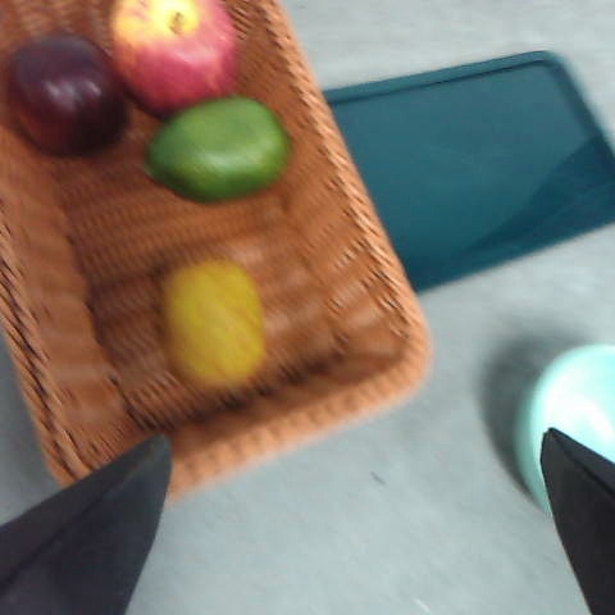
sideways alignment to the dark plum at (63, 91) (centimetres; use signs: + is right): -15.5
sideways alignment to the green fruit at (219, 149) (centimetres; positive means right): -7.9
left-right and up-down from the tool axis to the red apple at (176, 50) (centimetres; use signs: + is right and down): [-10.1, -9.1]
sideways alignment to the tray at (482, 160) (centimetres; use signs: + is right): 9.5
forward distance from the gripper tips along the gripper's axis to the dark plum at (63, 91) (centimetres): 22.1
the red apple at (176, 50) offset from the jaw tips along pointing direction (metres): 0.244
